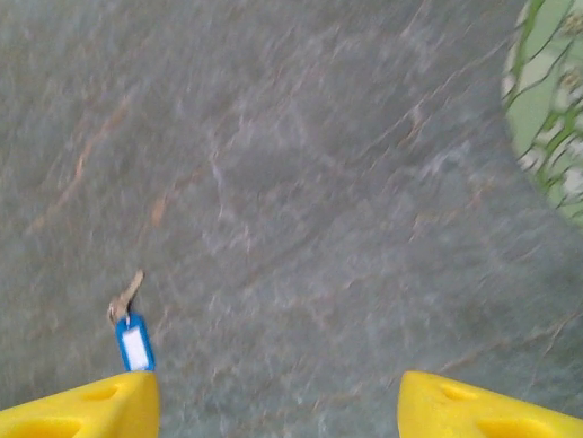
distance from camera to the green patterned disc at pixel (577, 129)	19.3 centimetres
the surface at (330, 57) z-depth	26.3 centimetres
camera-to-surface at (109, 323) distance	34.3 centimetres
